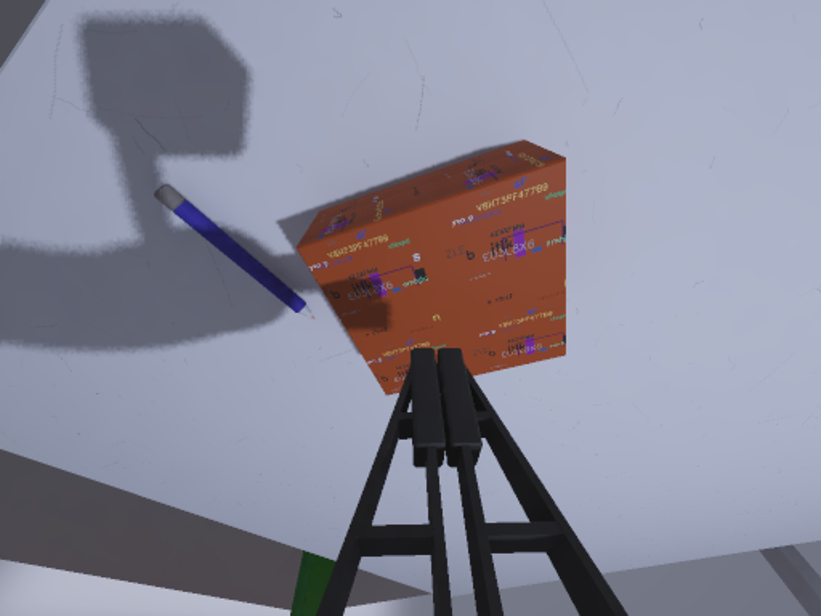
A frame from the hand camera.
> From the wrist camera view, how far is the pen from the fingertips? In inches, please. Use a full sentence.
The gap from the gripper tips to the pen is around 5.5 inches.
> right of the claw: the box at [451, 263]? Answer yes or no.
yes
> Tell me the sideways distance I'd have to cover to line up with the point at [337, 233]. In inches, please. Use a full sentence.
The off-center distance of the point at [337, 233] from the gripper centerline is 1.5 inches to the left.
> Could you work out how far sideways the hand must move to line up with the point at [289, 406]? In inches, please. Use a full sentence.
The lateral shift required before the jaws line up with the point at [289, 406] is 4.6 inches to the left.
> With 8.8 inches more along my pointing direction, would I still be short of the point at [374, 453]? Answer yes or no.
no
